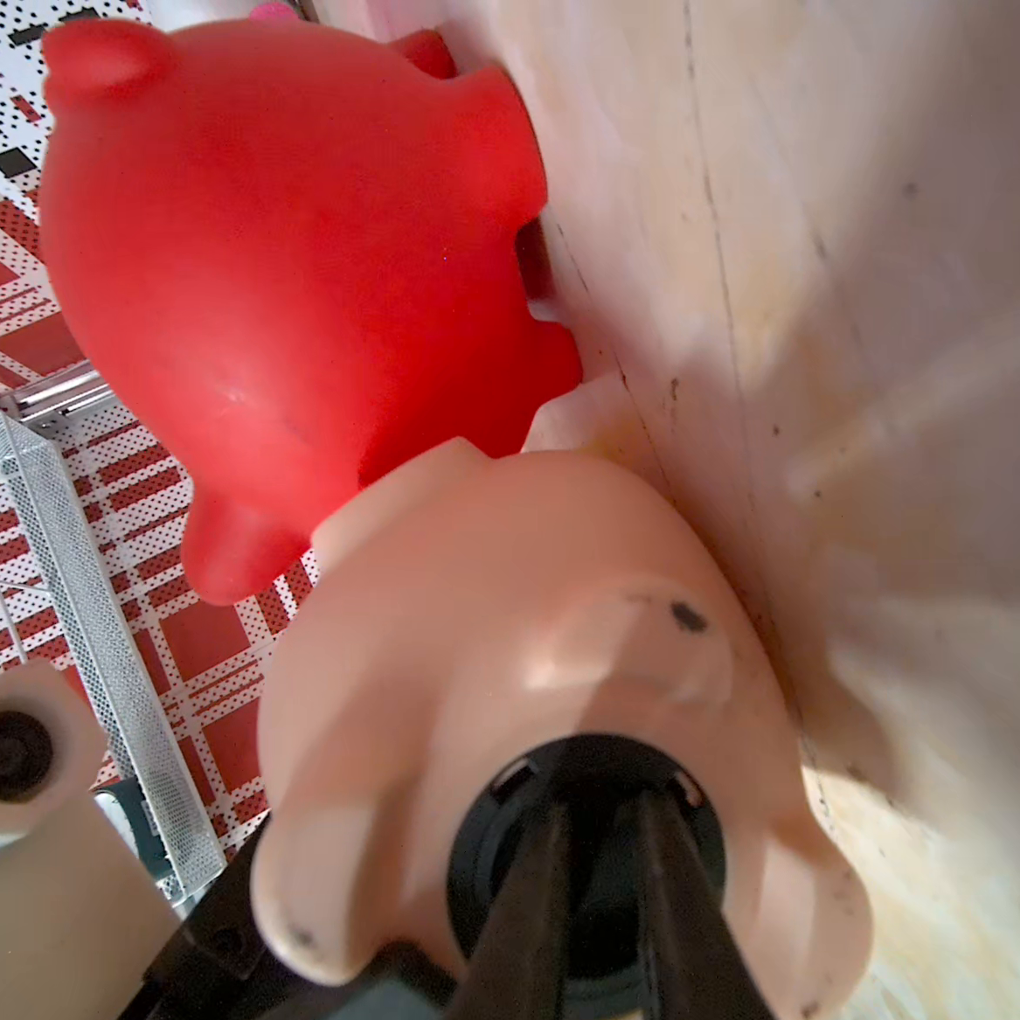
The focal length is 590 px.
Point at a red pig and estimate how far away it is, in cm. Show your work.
Location: (293, 190)
Edges: (81, 346), (532, 133)
Apparent span = sqrt((532 - 81)^2 + (346 - 133)^2) = 499 px
True span: about 10.0 cm
Distance from the camera = focal length * true span / apparent span = 590 * 10.0 / 499 = 11.8 cm
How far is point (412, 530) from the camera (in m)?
0.098
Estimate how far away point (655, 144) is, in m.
0.086
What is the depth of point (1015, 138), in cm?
4.4
